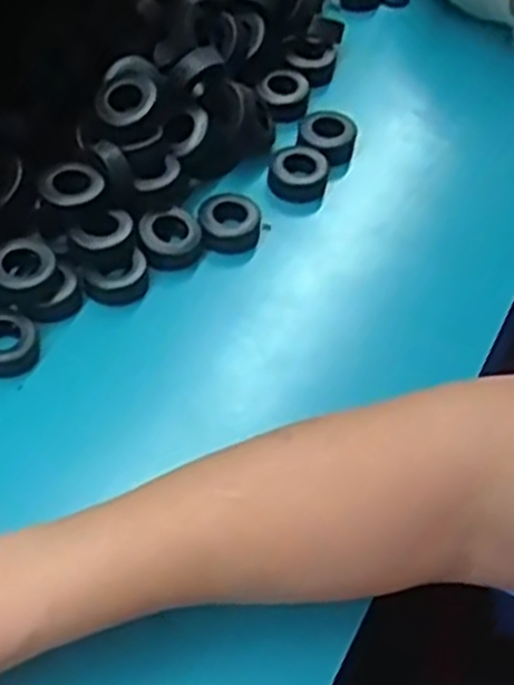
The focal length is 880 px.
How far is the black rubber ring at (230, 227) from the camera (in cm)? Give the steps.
Edges: (197, 218), (262, 218)
True size ≈ 3.9 cm
Apparent size = 262 - 197 = 65 px
Depth = focal length * true size / apparent size = 880 * 3.9 / 65 = 52.8 cm
